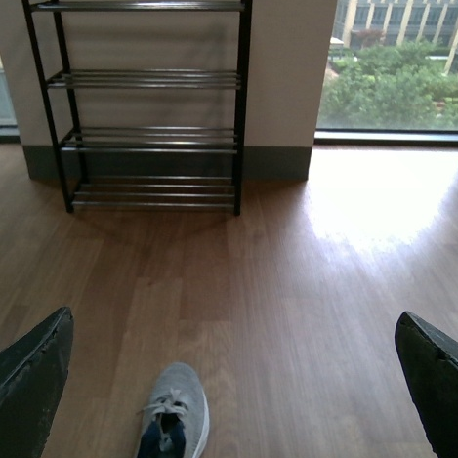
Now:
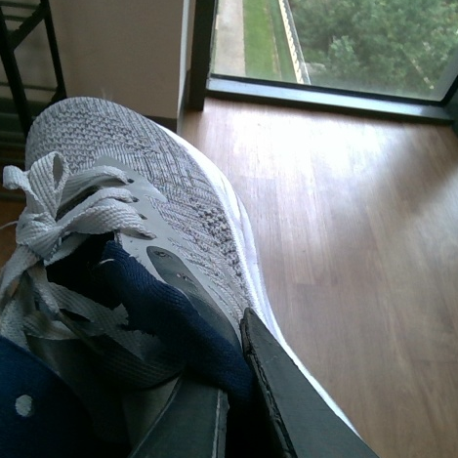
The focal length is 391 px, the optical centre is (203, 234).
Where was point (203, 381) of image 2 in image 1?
on the gripper
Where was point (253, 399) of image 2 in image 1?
on the gripper
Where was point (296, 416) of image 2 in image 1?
on the gripper
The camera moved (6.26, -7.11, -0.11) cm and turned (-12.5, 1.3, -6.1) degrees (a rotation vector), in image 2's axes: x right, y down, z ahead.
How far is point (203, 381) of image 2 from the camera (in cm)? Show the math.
Same point in image 1: it moves with the camera, so can't triangulate
Depth: about 6.9 cm
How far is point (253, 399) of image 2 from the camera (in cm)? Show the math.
Same point in image 1: it moves with the camera, so can't triangulate
Depth: about 7.2 cm
